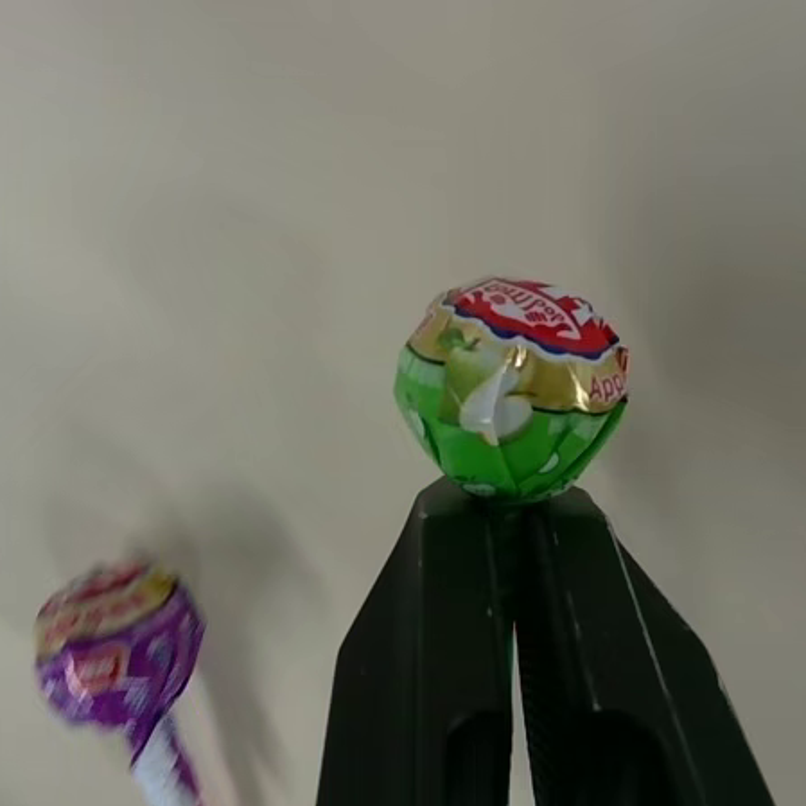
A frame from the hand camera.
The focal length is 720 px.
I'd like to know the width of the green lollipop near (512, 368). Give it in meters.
I'd estimate 0.024m.

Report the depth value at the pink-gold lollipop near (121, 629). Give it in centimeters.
Roughly 14.5cm from the viewpoint.

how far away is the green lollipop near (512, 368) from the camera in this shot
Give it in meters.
About 0.074m from the camera.

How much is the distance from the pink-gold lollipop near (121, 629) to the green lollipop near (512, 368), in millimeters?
About 112mm apart.

